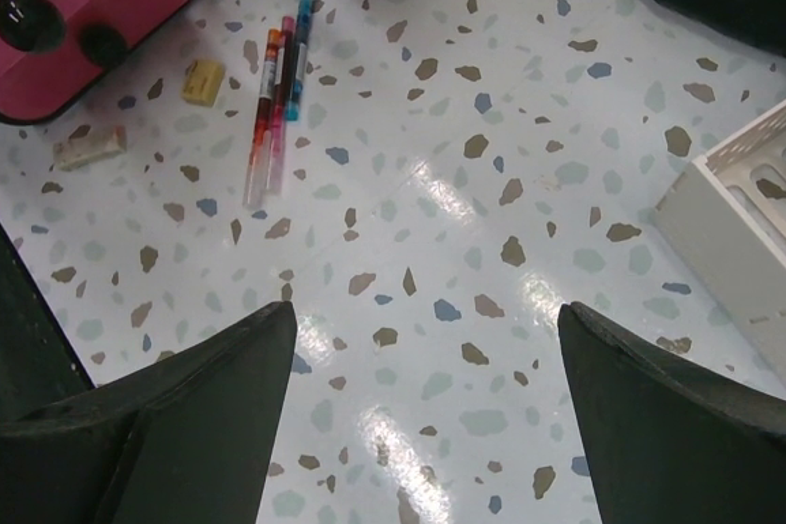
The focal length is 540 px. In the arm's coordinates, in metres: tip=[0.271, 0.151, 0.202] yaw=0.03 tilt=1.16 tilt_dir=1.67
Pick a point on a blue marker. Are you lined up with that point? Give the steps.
Blue marker: at (301, 21)
Going straight down, the gripper lands at: (477, 363)
Gap right in the image ≈ -0.124 m
Gap up in the image ≈ 0.254 m
Image right, in the arm's axes = (cos(yaw), sin(yaw)) = (cos(0.03), sin(0.03)) = (1.000, 0.030)
Image up, in the arm's axes = (-sin(yaw), cos(yaw)) = (-0.030, 1.000)
Move = gap right × image right + gap up × image up = -0.124 × (1.000, 0.030) + 0.254 × (-0.030, 1.000) = (-0.132, 0.250) m
New position = tip + move = (0.271, 0.151) + (-0.132, 0.250) = (0.139, 0.401) m
Distance to move = √((-0.132)² + 0.250²) = 0.283 m
Lined up (within 0.02 m)? 0.283 ≥ 0.02, so no
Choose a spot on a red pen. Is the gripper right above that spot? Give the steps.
Red pen: at (262, 140)
Going straight down, the gripper lands at: (477, 363)
Gap right in the image ≈ -0.148 m
Gap up in the image ≈ 0.158 m
Image right, in the arm's axes = (cos(yaw), sin(yaw)) = (cos(0.03), sin(0.03)) = (1.000, 0.030)
Image up, in the arm's axes = (-sin(yaw), cos(yaw)) = (-0.030, 1.000)
Move = gap right × image right + gap up × image up = -0.148 × (1.000, 0.030) + 0.158 × (-0.030, 1.000) = (-0.153, 0.154) m
New position = tip + move = (0.271, 0.151) + (-0.153, 0.154) = (0.118, 0.305) m
Distance to move = √((-0.153)² + 0.154²) = 0.217 m
Lined up (within 0.02 m)? 0.217 ≥ 0.02, so no
